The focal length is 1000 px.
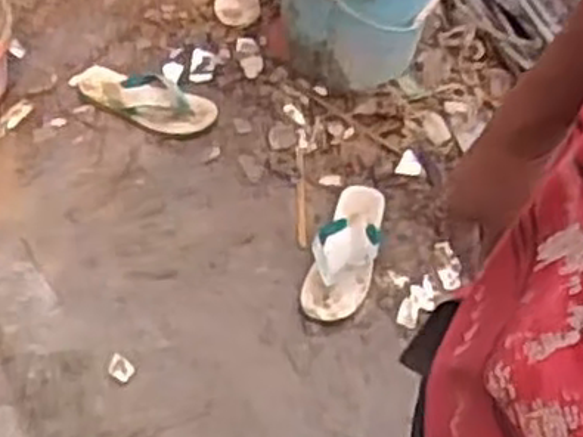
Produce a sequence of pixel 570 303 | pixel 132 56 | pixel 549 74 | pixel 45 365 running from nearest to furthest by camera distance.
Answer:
pixel 570 303, pixel 549 74, pixel 45 365, pixel 132 56

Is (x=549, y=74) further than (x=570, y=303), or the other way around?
(x=549, y=74)

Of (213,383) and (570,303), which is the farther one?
(213,383)

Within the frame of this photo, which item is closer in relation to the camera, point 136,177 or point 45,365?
point 45,365

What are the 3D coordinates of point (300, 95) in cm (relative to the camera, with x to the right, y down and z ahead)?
(1.5, -22.7, 185.5)

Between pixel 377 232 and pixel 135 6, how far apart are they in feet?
2.219

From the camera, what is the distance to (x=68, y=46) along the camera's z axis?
187.3 cm

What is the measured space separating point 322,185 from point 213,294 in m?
0.280

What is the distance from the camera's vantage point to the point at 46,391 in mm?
1477

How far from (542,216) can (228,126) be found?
4.700ft

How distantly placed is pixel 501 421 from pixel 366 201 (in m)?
1.334

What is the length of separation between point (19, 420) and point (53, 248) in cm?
33.8

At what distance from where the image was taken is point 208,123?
1.799 metres

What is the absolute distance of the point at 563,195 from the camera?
1.264ft

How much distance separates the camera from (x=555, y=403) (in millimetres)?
360

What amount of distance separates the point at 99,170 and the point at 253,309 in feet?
1.192

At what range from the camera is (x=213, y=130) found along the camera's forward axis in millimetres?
1799

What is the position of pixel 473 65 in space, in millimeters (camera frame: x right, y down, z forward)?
(336, -283, 1904)

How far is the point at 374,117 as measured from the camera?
72.49 inches

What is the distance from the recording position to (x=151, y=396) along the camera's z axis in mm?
1514

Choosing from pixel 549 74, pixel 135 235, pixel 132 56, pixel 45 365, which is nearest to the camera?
pixel 549 74

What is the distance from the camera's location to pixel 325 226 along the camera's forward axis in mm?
1703

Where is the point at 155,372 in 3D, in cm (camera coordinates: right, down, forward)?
(-21.2, 24.1, 154.3)
